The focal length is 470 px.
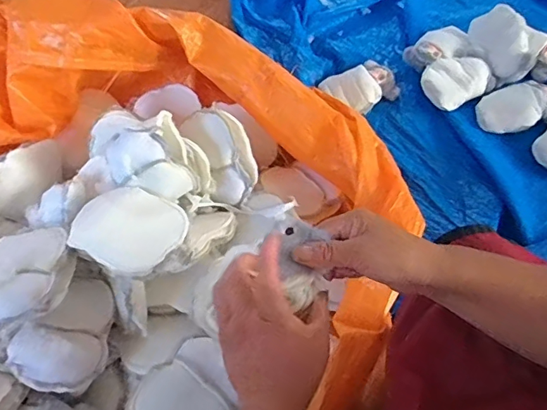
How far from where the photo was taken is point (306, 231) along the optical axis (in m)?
0.424

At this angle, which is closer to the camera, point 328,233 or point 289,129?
point 328,233

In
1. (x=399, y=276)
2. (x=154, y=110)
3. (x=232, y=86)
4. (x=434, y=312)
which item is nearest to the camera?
(x=399, y=276)

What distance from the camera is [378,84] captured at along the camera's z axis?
1.080 metres

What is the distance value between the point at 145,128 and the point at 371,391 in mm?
527

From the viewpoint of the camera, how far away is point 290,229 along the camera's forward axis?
1.396 feet

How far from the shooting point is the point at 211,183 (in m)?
0.834

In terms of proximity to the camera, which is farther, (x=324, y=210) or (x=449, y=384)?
(x=324, y=210)

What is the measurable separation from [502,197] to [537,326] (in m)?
0.589

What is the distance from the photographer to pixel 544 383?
41.1cm

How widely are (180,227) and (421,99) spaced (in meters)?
0.670

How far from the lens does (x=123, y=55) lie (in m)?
0.860

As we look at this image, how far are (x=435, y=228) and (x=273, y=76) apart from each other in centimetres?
42.6

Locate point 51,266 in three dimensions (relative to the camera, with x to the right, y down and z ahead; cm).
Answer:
(-30.6, 8.5, 66.3)

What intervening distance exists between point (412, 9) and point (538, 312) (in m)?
1.072

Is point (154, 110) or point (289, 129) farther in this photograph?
point (154, 110)

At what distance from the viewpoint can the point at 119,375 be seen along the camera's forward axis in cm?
73.9

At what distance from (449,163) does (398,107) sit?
7.17 inches

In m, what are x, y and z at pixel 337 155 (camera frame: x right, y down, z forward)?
(0.115, -0.089, 0.841)

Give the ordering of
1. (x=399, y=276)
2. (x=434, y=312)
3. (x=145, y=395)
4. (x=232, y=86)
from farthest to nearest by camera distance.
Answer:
(x=232, y=86) → (x=145, y=395) → (x=434, y=312) → (x=399, y=276)

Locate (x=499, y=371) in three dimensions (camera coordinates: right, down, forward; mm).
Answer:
(205, 152, 416)

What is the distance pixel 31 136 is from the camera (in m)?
0.881

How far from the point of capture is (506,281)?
1.305 ft
